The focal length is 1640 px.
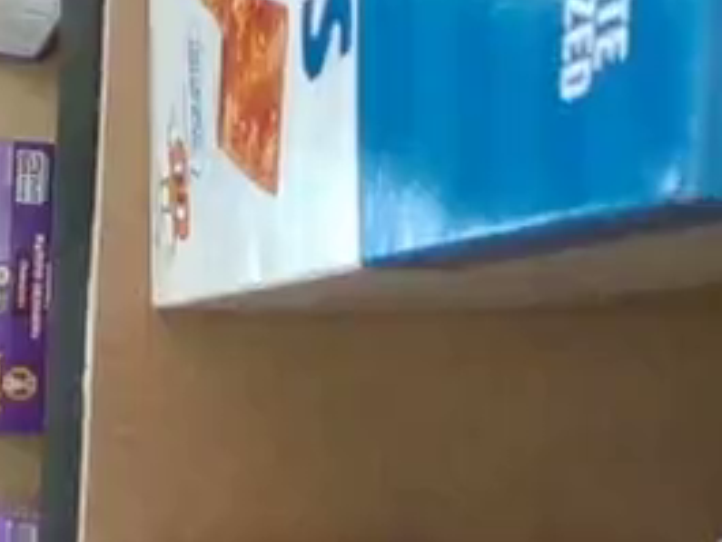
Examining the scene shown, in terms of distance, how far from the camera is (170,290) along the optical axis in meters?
0.309

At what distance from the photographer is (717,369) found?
1.182 ft

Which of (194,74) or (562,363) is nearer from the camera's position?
(194,74)

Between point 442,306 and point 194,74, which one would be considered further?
point 442,306

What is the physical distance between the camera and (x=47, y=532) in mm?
369

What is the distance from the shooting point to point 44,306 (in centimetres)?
76.8

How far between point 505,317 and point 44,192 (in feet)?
1.526

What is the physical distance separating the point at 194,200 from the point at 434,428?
8.3cm

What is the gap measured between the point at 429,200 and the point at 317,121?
4.2 cm

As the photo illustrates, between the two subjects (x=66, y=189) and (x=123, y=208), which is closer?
(x=123, y=208)

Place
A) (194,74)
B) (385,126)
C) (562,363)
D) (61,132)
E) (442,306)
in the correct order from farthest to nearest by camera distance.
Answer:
(61,132), (562,363), (442,306), (194,74), (385,126)

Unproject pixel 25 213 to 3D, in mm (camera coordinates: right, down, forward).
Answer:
(-157, -28, 768)

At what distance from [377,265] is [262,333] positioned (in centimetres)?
13.8

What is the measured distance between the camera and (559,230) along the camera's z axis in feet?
0.490

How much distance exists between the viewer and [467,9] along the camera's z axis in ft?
0.556

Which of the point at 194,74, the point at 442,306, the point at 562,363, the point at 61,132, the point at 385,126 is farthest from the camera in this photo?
the point at 61,132

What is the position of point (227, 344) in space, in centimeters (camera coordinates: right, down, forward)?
(-2.7, 1.4, 32.8)

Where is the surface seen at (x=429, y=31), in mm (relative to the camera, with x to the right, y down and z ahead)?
(7, -25, 179)

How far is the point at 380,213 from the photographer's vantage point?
0.193 metres

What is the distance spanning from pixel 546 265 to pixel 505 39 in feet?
0.145

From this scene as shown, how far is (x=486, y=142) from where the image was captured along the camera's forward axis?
163mm

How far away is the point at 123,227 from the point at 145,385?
0.104ft

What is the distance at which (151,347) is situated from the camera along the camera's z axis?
0.324m
